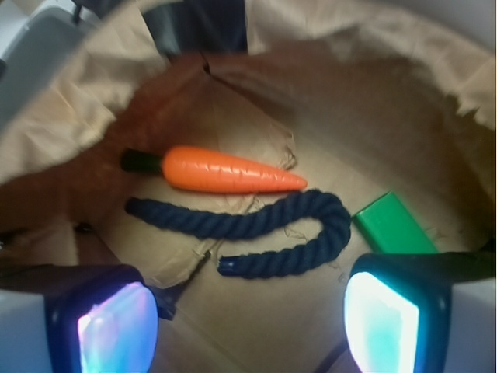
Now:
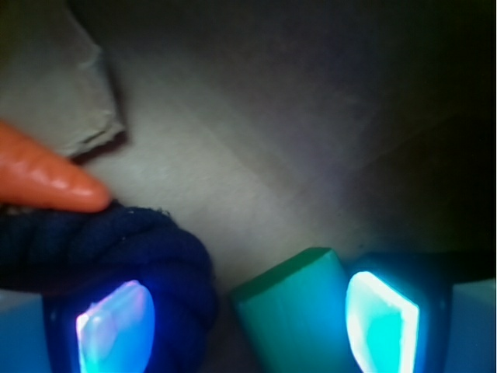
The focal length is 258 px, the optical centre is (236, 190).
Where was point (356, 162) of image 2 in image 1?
[390, 155]
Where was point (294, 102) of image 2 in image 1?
[359, 136]
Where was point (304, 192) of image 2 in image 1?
[370, 171]
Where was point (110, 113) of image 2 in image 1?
[289, 154]
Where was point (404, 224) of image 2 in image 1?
[417, 177]
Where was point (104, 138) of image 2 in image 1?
[289, 164]
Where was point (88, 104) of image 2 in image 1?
[279, 152]
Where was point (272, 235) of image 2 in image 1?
[360, 190]
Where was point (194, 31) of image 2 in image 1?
[311, 115]
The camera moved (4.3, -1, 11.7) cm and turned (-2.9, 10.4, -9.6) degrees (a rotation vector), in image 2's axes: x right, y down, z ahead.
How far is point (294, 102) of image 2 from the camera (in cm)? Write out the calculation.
In image 1: (359, 136)
Lens distortion: small
Corrected for the turn = (359, 136) rotated by (2.9, -10.4, 9.6) degrees = (314, 143)
Parallax in y = 143 − 102 = 41 px
Pixels from centre = 143 − 190 = -47 px
Depth = (focal length × move down − pixels from centre × move ahead) / parallax = (258 × (-1) − (-47) × 11.7) / 41 = (-258 − (-549.9)) / 41 = 291.9 / 41 = 7.1 cm
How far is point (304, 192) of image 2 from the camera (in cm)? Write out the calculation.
In image 1: (370, 171)
Lens distortion: small
Corrected for the turn = (370, 171) rotated by (2.9, -10.4, 9.6) degrees = (318, 177)
Parallax in y = 177 − 192 = -15 px
Pixels from centre = 177 − 190 = -13 px
Depth = (focal length × move down − pixels from centre × move ahead) / parallax = (258 × (-1) − (-13) × 11.7) / (-15) = (-258 − (-152.1)) / (-15) = -105.9 / (-15) = 7.1 cm
